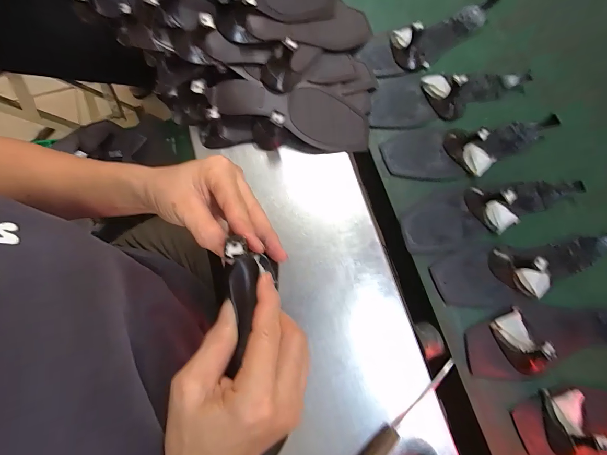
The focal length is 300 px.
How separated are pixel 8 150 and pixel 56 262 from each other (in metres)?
0.173

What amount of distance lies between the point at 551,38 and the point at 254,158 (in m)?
0.495

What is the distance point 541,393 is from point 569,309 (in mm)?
112

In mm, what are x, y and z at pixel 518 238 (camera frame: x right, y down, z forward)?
(284, 15, 397)

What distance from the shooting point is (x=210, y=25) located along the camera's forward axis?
331 millimetres

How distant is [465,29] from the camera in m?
0.482

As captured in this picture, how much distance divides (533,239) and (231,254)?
39.6 cm

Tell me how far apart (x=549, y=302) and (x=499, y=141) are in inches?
8.91

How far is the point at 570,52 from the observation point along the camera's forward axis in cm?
45.8

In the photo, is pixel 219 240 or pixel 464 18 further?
pixel 464 18

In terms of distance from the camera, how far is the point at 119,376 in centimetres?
20.7

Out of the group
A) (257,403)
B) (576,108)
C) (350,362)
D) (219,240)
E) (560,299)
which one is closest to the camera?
(257,403)

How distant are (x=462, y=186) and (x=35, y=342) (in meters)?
0.460

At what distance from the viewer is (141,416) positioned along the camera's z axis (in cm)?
20.4

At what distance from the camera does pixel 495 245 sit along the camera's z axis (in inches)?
15.56

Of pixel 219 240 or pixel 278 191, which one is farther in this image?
pixel 278 191

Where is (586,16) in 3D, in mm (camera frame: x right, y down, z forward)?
(441, -328, 469)

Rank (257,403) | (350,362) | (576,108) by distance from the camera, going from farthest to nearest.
1. (576,108)
2. (350,362)
3. (257,403)

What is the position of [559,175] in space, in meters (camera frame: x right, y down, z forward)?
(0.353, -0.072, 0.416)

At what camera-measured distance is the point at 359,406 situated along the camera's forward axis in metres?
0.333

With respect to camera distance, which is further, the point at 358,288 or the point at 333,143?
the point at 333,143

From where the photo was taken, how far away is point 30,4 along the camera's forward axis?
63.6 centimetres

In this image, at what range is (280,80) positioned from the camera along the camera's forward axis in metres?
0.377
